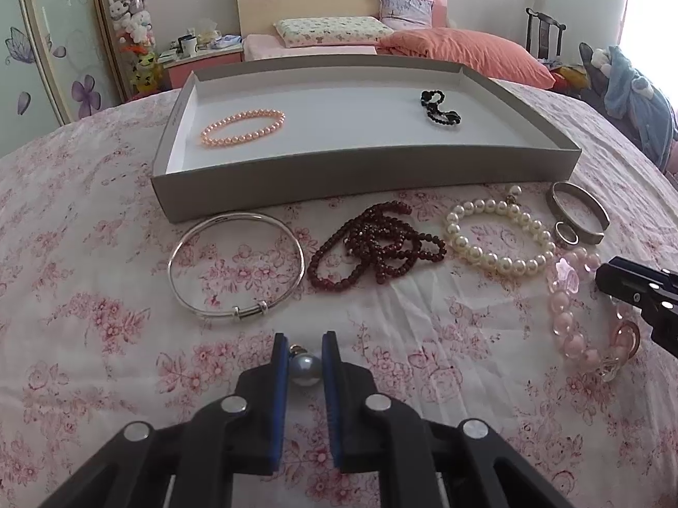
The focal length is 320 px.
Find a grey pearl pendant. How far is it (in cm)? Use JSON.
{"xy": [305, 368], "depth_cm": 12.0}
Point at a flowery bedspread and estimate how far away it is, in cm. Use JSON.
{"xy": [43, 333], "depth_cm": 13.1}
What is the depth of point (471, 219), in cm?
17.6
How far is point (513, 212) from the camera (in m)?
0.173
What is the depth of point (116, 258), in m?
0.164
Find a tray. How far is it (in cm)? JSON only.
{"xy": [356, 132], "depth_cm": 23.6}
